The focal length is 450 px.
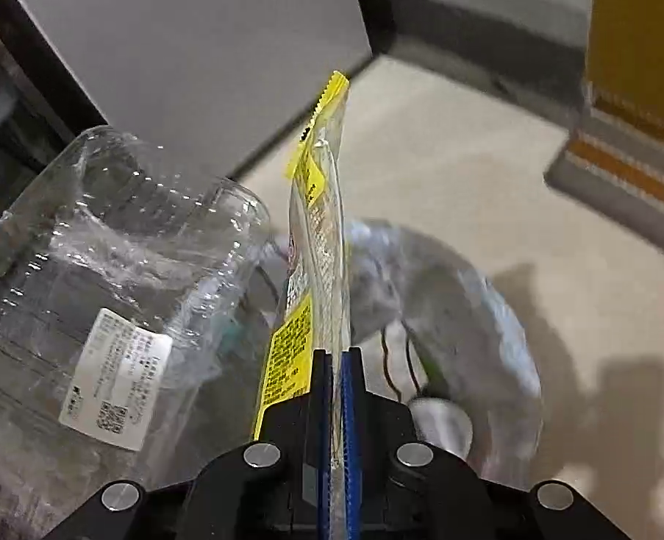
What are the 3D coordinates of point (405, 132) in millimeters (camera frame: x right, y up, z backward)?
(127, 235, -750)

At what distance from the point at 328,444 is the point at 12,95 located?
74.7cm

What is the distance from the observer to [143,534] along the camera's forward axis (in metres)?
0.062

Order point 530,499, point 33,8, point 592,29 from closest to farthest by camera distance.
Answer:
point 530,499
point 33,8
point 592,29

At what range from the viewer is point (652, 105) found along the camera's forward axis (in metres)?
0.530

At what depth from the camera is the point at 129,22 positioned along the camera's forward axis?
49.0cm

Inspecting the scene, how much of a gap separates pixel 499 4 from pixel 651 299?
52.7 cm

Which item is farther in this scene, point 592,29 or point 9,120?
point 9,120

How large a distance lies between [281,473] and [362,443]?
18 millimetres

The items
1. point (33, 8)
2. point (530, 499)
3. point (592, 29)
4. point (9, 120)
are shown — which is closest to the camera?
point (530, 499)

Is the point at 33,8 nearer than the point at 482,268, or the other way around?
the point at 33,8

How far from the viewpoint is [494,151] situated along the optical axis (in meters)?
0.683

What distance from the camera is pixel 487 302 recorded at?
28.3 cm

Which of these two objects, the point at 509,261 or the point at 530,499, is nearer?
the point at 530,499

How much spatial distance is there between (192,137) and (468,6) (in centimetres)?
53.2

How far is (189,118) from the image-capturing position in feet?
2.128

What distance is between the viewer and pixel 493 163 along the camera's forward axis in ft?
2.204

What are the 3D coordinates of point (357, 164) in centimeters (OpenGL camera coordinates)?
(4.3, 17.5, -73.9)

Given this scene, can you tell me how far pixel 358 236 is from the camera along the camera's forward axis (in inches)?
13.04

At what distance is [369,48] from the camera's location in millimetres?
835

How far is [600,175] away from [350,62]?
1.676 feet

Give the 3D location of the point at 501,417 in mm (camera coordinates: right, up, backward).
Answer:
(111, -97, -273)

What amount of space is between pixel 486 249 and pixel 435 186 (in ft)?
0.445
